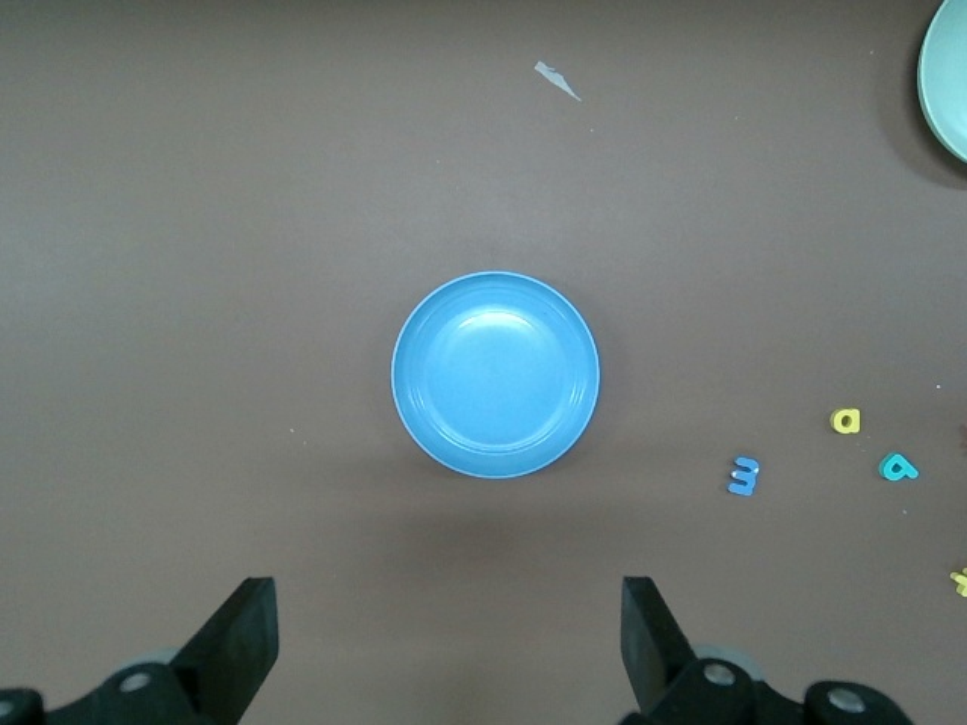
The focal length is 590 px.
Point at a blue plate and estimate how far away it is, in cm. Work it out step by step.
Location: (494, 355)
Edge pixels: (392, 375), (599, 375)
Size in the image = 599 - 392 = 207 px
True size ≈ 19.6 cm
Distance = focal length * true size / size in the image = 590 * 19.6 / 207 = 55.9 cm
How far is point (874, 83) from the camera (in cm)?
54.8
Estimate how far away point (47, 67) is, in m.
0.566
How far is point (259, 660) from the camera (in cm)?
14.0
